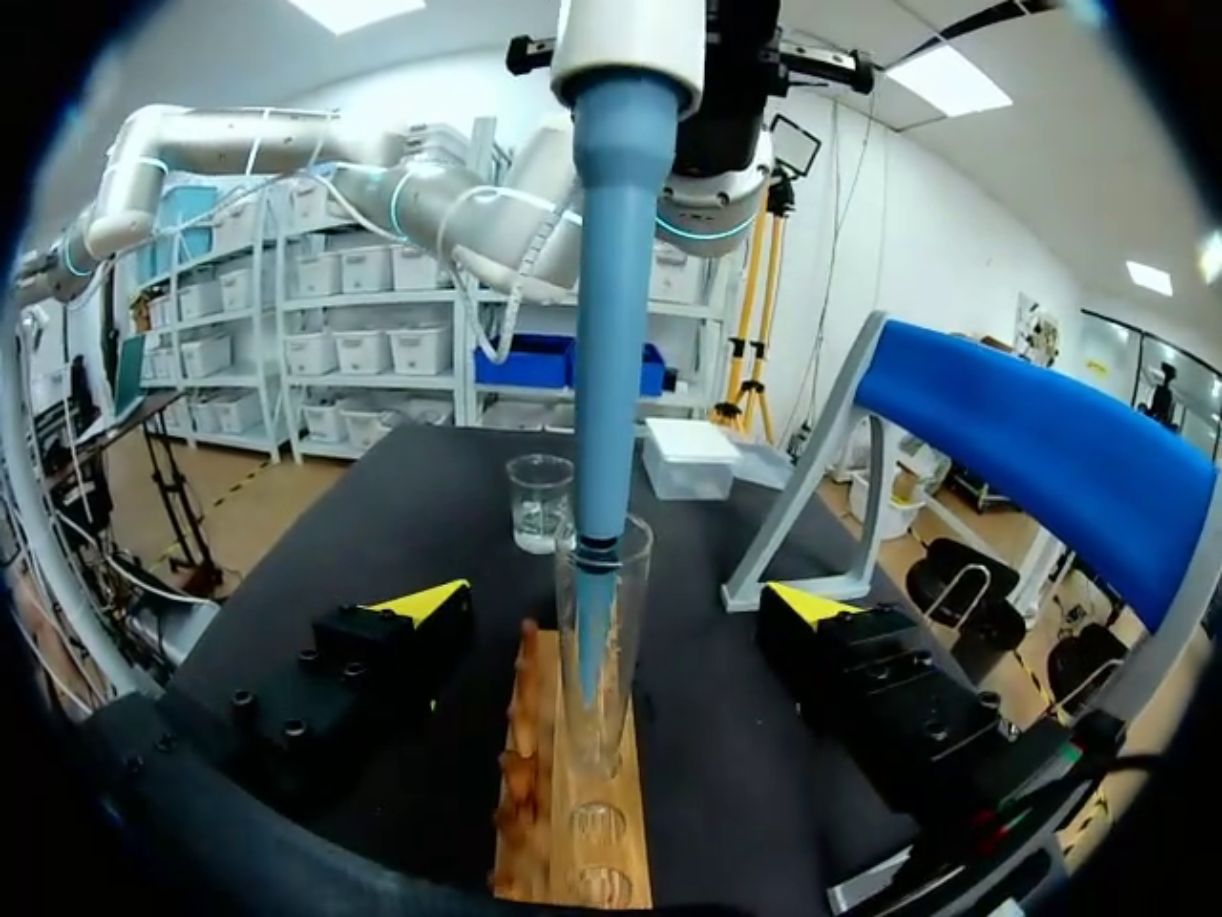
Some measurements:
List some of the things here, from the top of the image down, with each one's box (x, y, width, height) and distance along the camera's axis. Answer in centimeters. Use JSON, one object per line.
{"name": "yellow tripod", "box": [712, 170, 82, 275], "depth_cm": 170.2}
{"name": "white storage bin", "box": [649, 243, 54, 59], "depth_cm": 158.0}
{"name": "white storage bin", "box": [340, 246, 51, 48], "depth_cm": 155.6}
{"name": "white storage bin", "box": [391, 246, 48, 44], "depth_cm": 156.9}
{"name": "white storage bin", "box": [298, 254, 44, 44], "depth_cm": 150.9}
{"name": "white storage bin", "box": [388, 323, 65, 51], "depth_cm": 171.5}
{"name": "white storage bin", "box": [334, 331, 56, 43], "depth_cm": 167.8}
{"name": "white storage bin", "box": [284, 331, 54, 45], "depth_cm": 161.5}
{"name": "blue storage bin", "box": [475, 334, 98, 56], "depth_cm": 167.8}
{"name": "blue storage bin", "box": [567, 342, 99, 55], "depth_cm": 172.1}
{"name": "white storage bin", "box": [302, 401, 44, 42], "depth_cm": 182.3}
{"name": "white storage bin", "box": [643, 418, 96, 83], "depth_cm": 48.9}
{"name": "white storage bin", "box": [850, 472, 74, 69], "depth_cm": 172.2}
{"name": "clear glass beaker", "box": [556, 516, 97, 263], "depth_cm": 7.8}

